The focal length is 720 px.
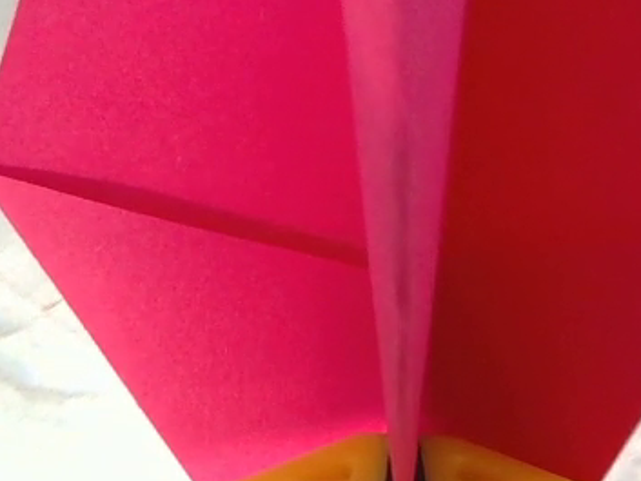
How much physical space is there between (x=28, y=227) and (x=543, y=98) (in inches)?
2.59

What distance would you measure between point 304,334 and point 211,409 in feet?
0.056

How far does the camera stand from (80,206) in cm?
8.9

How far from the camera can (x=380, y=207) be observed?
3.49 inches

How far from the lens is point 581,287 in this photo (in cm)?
9.3

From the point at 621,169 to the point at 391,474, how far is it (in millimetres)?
48

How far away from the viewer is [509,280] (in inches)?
3.65

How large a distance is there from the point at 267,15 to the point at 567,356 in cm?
6.0

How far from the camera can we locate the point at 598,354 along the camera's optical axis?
97 mm

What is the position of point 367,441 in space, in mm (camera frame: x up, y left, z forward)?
(-24, -6, 86)

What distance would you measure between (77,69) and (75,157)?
10mm

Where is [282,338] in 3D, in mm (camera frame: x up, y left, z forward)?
(-13, 5, 95)

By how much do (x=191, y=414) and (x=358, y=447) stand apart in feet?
0.087

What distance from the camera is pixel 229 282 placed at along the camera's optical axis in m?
0.092

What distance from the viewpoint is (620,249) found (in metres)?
0.092

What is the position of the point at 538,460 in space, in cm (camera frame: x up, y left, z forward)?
(-3.2, -3.1, 10.2)

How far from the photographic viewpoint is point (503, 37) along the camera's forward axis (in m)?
0.086

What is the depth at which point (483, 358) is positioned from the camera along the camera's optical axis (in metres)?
0.096
